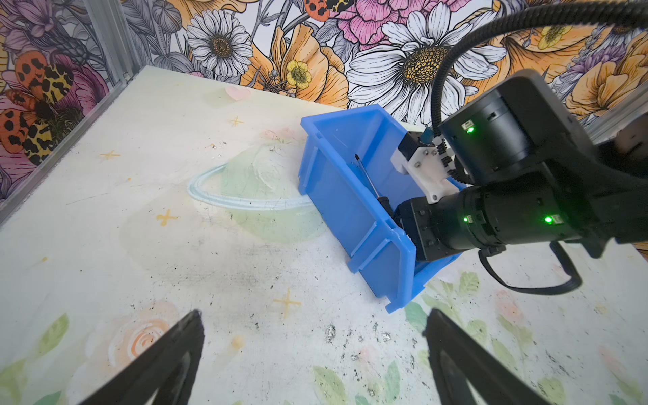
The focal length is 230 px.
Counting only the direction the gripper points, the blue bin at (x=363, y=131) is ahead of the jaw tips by 33 centimeters.
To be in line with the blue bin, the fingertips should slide 8 centimeters right.
